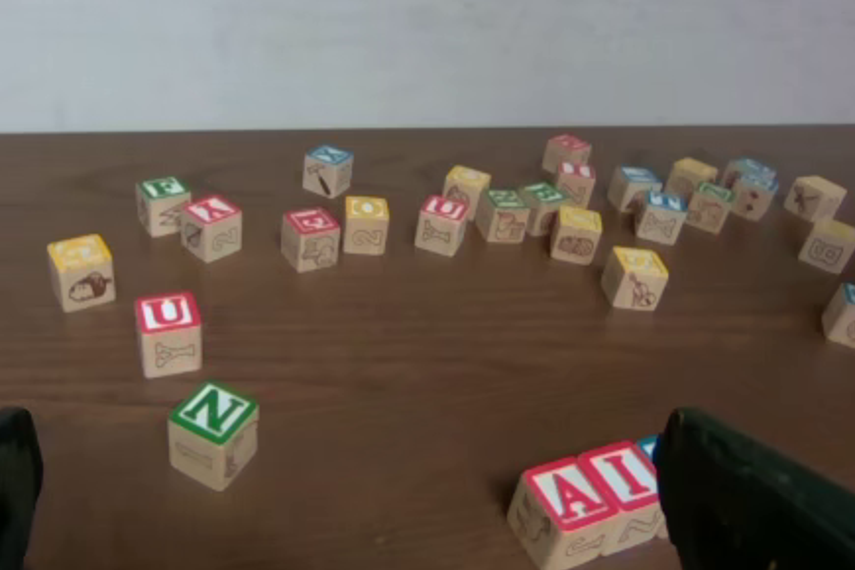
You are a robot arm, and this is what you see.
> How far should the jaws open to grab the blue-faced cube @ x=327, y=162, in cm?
Roughly 3.8 centimeters.
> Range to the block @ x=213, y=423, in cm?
Roughly 27.3 centimeters.
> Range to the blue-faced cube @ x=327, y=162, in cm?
Roughly 50.6 centimeters.
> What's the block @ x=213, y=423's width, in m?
Roughly 0.041 meters.
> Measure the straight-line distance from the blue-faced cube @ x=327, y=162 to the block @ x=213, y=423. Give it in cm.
Roughly 27.2 centimeters.
